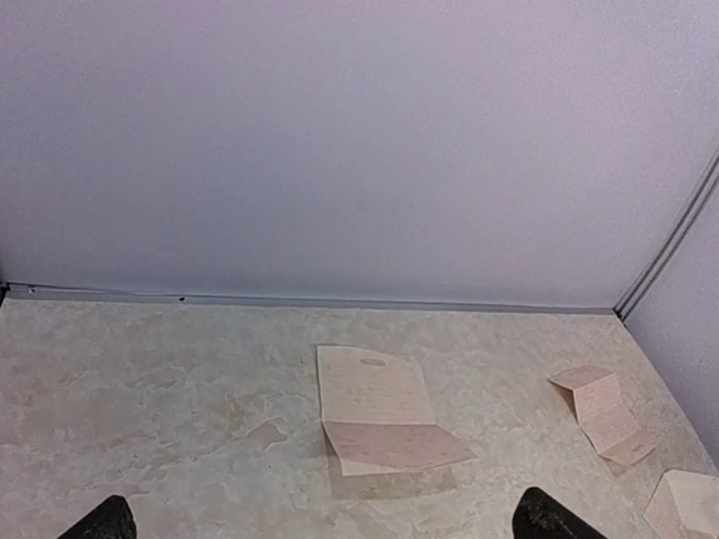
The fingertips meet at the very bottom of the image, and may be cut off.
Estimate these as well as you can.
Estimate how far the pale pinkish envelope at column 380, row 421 sits to the left or right of the gripper tips. No need to be exact. Spell it out.
Answer:
seventy-one millimetres to the right
How much more must the gripper move forward for its fingers to be level with the pale pinkish envelope at column 380, row 421? No need to be exact. Spell it out.
Answer:
three hundred sixteen millimetres
